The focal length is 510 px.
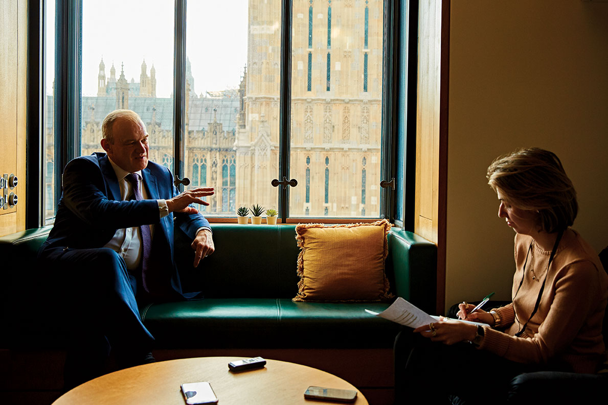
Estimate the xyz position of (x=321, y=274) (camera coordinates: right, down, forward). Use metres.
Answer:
(0.10, 0.39, 2.78)

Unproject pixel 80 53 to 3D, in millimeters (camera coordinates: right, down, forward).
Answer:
(-1464, -976, 3305)

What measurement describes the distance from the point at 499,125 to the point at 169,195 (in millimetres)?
1795

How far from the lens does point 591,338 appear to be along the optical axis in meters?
1.51

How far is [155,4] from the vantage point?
11.0 feet

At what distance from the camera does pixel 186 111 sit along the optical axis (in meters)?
3.35

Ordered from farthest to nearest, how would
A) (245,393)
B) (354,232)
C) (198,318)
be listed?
(354,232) > (198,318) > (245,393)

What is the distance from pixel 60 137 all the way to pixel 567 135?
294 cm

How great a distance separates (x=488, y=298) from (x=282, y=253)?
1374 mm

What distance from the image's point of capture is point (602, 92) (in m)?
2.55

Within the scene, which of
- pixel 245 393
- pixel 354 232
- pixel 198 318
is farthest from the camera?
pixel 354 232

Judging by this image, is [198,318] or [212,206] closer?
[198,318]

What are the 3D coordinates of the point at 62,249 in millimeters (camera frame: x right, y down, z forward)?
(-1093, 215, 2289)

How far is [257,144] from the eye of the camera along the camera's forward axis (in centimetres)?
337

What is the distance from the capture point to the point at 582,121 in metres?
2.55

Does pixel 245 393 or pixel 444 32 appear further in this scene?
pixel 444 32

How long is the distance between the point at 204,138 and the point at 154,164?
2.03 feet

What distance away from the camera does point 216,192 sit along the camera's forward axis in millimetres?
3369

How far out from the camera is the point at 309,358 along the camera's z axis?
2.43 m

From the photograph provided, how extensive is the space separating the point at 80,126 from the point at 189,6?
3.51 feet

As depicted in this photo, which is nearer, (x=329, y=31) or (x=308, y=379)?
(x=308, y=379)

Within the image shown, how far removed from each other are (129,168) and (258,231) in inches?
33.0

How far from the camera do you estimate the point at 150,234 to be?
8.77ft
